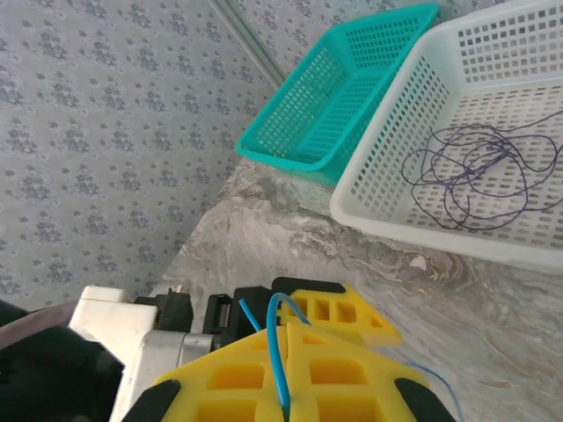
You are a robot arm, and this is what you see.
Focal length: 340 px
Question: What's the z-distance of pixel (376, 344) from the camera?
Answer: About 7.3 in from the camera.

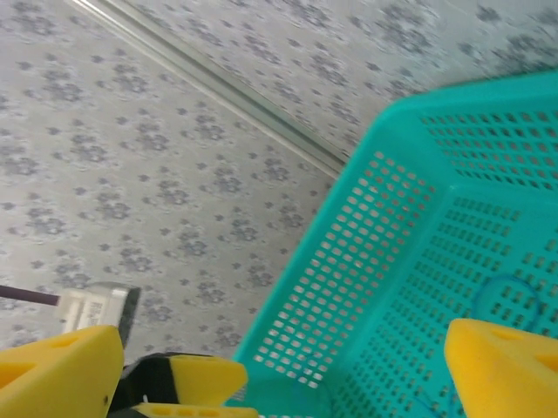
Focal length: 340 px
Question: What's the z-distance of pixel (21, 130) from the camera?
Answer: About 17.5 in from the camera.

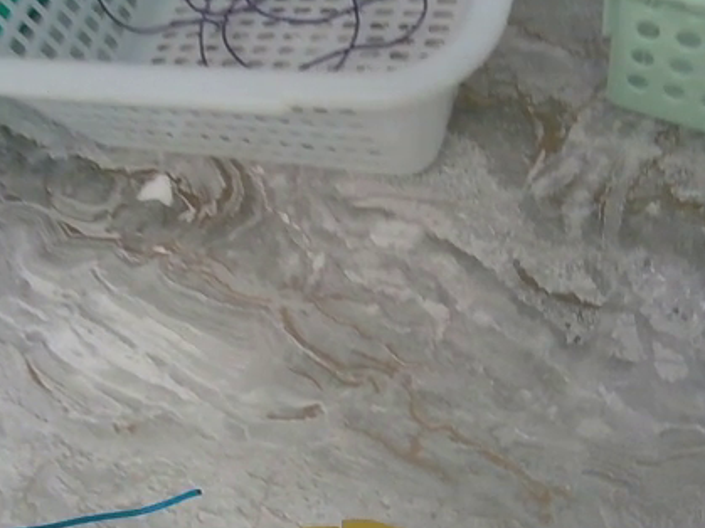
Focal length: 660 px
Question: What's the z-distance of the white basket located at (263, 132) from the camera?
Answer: About 11.1 in from the camera.

